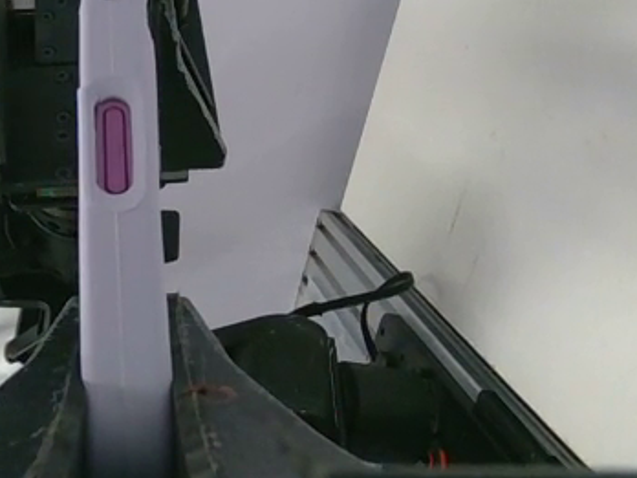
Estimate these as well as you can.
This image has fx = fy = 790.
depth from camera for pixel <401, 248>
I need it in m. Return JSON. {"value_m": 0.644}
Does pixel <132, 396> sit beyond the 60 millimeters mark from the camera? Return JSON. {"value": true}
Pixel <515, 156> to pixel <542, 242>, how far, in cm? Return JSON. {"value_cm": 6.7}
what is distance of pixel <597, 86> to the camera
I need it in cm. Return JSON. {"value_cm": 45.7}
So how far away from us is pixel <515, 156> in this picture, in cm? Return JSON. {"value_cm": 51.9}
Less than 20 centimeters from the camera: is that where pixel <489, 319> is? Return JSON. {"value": false}
